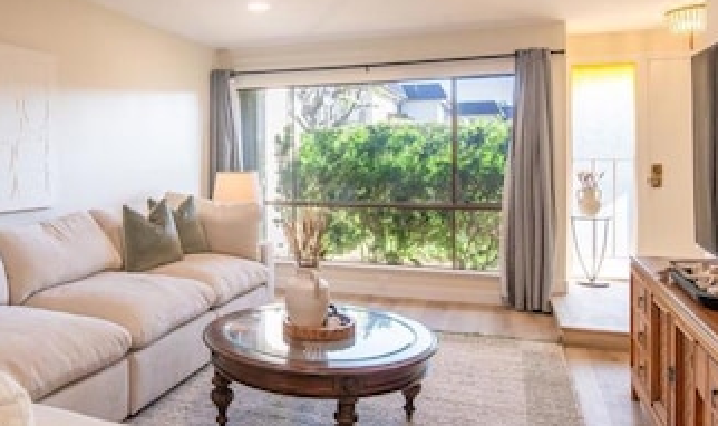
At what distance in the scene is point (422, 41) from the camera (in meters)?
5.75

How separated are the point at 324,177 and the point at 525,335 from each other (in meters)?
2.45

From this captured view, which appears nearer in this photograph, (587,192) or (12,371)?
(12,371)

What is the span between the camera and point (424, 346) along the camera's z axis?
9.39 ft

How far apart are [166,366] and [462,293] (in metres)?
3.30

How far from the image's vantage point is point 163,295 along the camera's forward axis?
132 inches

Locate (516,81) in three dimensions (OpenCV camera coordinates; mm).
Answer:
(1218, -1059, 5517)

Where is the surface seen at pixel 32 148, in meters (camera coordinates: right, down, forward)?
(-2.02, -0.40, 3.70)

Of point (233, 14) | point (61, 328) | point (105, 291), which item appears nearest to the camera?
point (61, 328)

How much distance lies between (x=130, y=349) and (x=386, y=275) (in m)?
3.42

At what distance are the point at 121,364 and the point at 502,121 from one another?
13.6 ft

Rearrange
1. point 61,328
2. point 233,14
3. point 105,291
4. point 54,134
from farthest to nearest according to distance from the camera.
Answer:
point 233,14
point 54,134
point 105,291
point 61,328

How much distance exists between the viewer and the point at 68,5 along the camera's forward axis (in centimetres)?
405

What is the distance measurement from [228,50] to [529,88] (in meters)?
2.77

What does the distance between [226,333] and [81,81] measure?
2.34 meters

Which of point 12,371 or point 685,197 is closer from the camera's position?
point 12,371

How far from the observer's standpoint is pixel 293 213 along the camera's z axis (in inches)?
249

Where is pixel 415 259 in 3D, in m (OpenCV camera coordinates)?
(0.48, 0.44, 6.13)

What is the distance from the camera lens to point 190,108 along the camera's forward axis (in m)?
5.78

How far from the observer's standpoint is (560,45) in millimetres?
5521

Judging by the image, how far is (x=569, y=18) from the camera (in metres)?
5.42

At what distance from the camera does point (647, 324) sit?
319cm
